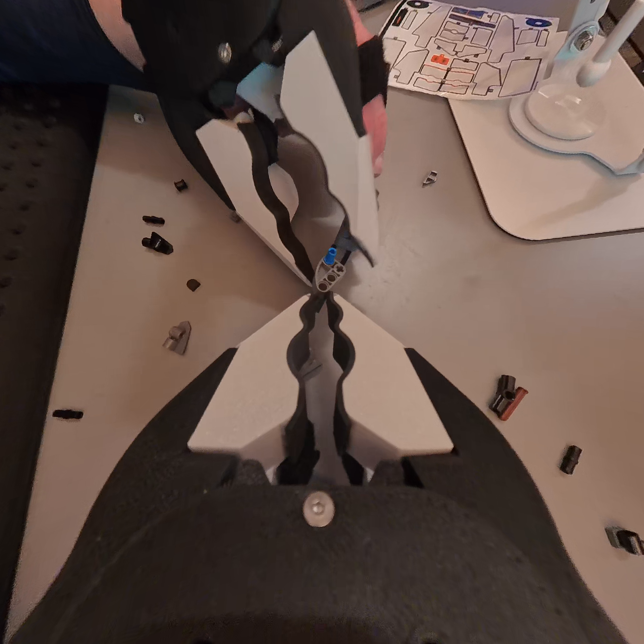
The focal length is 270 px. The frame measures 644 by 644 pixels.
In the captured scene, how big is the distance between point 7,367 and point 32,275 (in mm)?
65

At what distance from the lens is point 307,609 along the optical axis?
39 millimetres

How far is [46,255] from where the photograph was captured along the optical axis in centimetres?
19.7

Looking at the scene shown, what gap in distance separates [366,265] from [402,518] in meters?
0.173

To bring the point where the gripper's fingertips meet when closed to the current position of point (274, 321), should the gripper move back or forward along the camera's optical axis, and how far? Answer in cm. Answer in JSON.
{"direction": "back", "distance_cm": 4.4}

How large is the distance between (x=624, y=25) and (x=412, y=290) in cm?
13.9

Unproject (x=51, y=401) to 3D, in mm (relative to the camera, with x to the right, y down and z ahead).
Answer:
(-179, 53, 179)

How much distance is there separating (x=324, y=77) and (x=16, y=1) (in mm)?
249

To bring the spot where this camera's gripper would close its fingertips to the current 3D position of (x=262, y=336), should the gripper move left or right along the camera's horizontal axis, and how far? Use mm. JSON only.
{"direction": "left", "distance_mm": 22}

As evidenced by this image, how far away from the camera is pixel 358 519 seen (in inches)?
1.89

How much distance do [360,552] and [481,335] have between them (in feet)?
0.569

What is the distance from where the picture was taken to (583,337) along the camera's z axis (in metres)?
0.178

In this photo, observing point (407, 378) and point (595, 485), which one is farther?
point (595, 485)

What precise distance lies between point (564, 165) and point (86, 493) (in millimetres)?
411

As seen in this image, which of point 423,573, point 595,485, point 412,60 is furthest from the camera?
point 412,60

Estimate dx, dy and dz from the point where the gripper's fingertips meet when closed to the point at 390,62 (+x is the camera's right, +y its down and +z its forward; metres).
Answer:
(0.067, -0.240, 0.113)

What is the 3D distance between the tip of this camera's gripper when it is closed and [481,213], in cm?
15.5

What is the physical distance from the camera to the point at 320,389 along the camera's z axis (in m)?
0.175

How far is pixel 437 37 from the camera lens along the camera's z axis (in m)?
0.274

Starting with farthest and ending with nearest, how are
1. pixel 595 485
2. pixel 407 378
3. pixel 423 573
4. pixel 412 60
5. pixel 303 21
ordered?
pixel 412 60 > pixel 595 485 > pixel 303 21 > pixel 407 378 > pixel 423 573

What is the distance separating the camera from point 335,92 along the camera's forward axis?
11.4 cm

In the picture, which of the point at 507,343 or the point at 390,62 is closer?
the point at 507,343

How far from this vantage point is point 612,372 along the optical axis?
17.1cm

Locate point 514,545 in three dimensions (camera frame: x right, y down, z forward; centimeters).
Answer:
(3.2, 3.7, 4.5)

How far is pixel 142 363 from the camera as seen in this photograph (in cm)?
18.5

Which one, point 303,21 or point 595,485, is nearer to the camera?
point 303,21

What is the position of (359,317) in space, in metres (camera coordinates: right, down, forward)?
(0.015, -0.002, 0.111)
